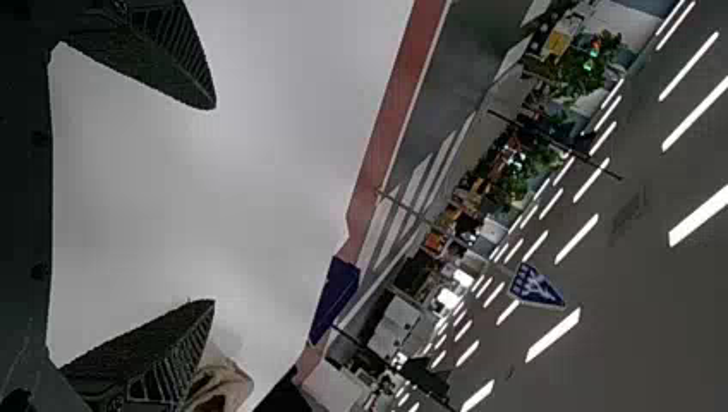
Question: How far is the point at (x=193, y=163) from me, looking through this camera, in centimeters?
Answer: I'd estimate 27.8 centimeters.

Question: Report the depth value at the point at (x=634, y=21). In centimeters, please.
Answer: It's 951.4 centimeters away.

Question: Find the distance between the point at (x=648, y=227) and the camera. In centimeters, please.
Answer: Its depth is about 436.0 centimeters.

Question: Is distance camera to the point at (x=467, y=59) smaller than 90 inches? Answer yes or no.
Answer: no

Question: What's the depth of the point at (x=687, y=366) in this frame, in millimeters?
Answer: About 2580 millimeters.

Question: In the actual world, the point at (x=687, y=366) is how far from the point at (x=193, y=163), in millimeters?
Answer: The distance is about 3518 millimeters.

